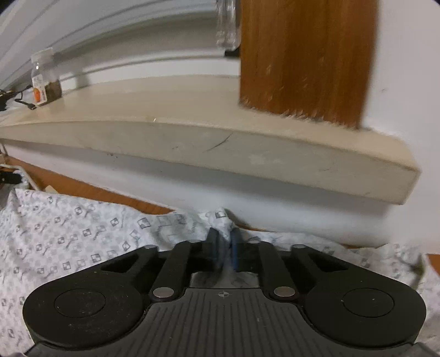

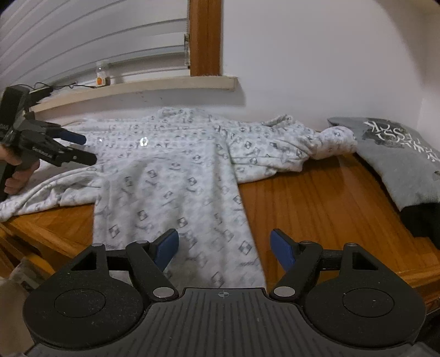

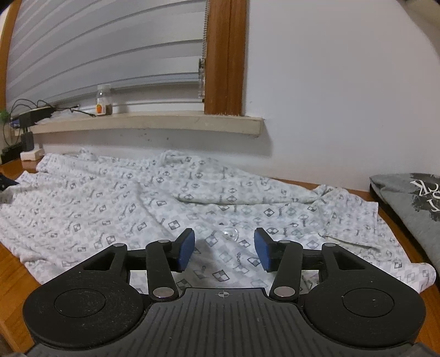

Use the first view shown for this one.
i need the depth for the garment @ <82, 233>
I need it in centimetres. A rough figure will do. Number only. 17
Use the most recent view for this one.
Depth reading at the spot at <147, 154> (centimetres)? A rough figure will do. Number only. 45
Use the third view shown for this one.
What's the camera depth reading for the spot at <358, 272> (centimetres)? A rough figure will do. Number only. 6
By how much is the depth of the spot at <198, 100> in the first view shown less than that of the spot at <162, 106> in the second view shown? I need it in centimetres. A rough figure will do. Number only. 37
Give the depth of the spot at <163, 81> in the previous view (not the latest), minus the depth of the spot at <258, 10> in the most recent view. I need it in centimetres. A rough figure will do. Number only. 16
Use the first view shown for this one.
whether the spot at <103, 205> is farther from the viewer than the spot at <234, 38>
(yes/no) yes
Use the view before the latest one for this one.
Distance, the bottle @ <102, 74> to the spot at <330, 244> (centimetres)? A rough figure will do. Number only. 69
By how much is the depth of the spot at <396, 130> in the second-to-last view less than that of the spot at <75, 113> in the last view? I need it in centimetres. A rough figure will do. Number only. 18
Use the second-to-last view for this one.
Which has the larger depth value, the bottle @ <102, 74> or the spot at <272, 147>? bottle @ <102, 74>
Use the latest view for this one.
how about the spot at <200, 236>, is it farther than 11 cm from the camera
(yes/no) yes
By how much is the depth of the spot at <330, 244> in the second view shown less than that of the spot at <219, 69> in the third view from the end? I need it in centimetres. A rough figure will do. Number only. 4
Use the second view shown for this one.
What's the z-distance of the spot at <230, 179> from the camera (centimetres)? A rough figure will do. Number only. 22
